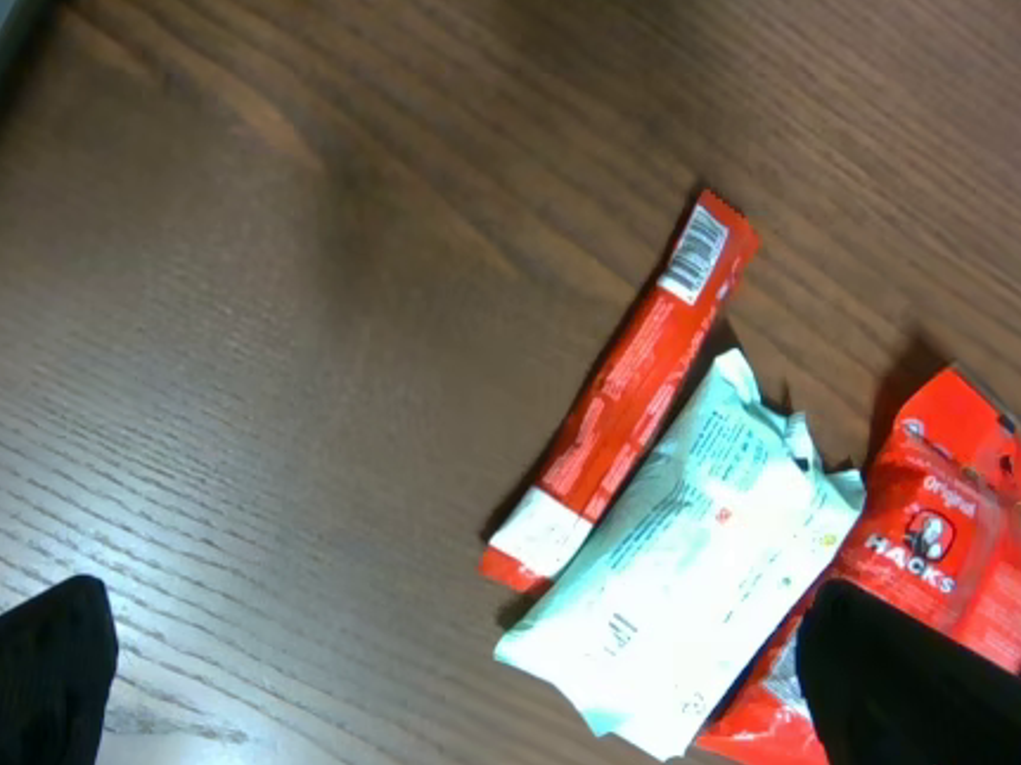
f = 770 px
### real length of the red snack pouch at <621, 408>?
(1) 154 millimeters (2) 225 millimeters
1

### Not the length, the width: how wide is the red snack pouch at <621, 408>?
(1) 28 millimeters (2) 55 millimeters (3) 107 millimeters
1

